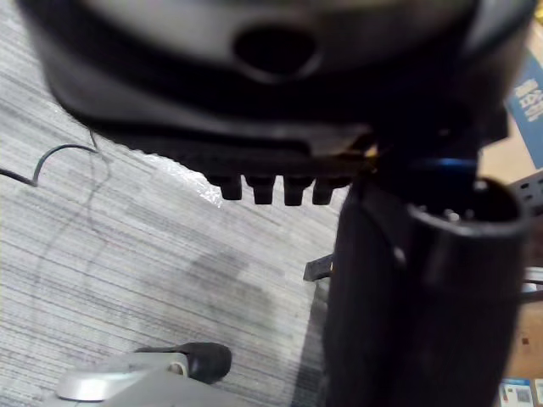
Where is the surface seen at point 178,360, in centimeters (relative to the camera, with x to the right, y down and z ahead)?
(-14.4, 19.9, 35.5)

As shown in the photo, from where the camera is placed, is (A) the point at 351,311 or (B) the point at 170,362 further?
(B) the point at 170,362

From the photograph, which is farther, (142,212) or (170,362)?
(142,212)

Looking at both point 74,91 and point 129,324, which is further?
point 129,324

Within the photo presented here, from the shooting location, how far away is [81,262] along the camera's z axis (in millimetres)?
494

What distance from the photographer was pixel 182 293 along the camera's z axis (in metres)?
0.56

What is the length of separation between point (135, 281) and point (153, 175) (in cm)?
24.3

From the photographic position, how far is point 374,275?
0.163ft

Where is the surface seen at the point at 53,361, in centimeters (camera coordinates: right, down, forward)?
(-39.9, 25.0, 43.7)

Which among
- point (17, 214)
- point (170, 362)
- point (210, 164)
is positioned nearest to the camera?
point (210, 164)

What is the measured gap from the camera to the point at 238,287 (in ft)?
2.02

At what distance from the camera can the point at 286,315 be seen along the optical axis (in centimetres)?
65.3

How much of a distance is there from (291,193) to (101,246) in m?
0.53

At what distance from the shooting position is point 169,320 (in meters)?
0.53

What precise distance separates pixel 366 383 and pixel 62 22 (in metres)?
0.08

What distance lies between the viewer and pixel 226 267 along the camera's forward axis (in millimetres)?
615

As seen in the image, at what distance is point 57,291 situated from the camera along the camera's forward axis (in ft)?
1.53

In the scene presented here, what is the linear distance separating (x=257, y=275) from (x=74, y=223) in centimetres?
40.0

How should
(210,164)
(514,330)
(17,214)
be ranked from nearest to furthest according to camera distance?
(514,330) < (210,164) < (17,214)

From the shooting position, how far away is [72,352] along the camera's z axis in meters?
0.45

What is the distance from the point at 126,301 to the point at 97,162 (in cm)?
30.4

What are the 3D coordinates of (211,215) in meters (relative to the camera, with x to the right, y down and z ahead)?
(-0.178, -0.004, 0.636)

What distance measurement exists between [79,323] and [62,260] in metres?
0.12
